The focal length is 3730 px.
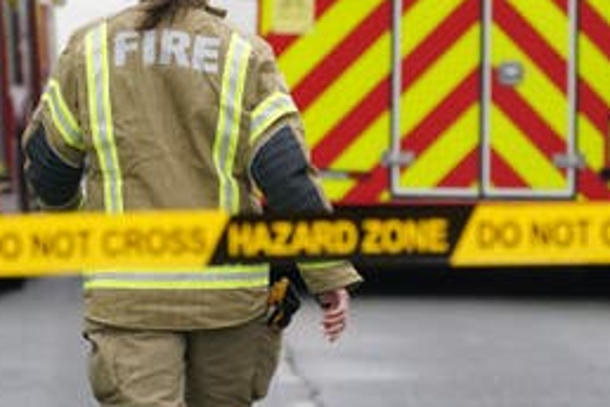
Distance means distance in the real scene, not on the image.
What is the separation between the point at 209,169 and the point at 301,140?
0.23 meters

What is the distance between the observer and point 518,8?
21.3 m

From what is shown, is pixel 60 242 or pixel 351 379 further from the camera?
pixel 351 379

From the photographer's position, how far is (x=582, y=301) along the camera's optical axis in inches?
854

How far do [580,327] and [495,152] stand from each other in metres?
1.95

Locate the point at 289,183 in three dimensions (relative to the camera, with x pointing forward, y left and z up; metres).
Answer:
(8.79, 0.04, 0.05)

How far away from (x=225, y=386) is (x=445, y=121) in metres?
12.6

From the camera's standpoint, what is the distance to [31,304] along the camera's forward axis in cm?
2184

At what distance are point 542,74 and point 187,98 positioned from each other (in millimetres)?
12692

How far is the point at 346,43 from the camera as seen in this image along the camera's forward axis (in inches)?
842

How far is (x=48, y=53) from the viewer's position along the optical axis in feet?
83.9

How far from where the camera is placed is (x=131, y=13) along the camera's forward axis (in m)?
8.90

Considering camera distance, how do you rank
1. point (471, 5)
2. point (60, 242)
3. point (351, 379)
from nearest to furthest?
point (60, 242)
point (351, 379)
point (471, 5)

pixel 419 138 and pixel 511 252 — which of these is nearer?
pixel 511 252

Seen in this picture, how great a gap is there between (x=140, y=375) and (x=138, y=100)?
0.65 meters

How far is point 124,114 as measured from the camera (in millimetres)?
8826

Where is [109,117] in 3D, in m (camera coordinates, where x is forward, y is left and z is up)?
(8.83, 0.46, 0.20)

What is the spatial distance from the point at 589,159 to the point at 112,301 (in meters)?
12.7

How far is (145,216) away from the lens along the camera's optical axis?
28.5 feet

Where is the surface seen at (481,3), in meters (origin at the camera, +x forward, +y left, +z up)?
(21.32, -1.00, 1.14)

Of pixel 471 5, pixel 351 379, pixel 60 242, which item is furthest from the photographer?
pixel 471 5

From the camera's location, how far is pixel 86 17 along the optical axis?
35037mm

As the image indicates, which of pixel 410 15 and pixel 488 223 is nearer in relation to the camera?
pixel 488 223
